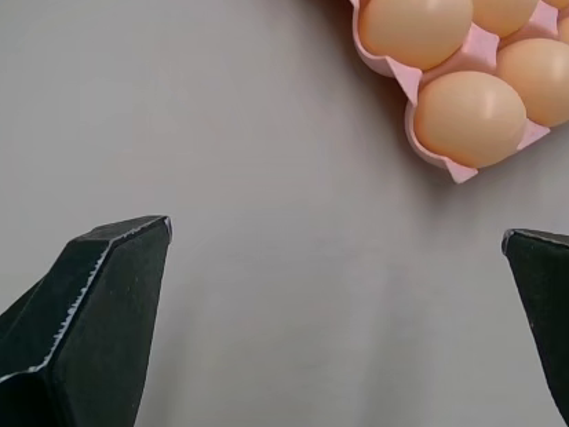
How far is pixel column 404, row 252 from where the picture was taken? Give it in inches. approximately 8.1 inches
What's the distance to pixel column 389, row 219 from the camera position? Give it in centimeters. approximately 21.1 centimeters
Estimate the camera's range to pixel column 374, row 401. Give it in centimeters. approximately 18.1 centimeters
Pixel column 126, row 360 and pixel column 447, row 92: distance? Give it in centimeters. approximately 16.7 centimeters
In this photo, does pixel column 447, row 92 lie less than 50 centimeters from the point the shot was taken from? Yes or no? yes
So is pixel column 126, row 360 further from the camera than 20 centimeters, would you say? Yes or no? no
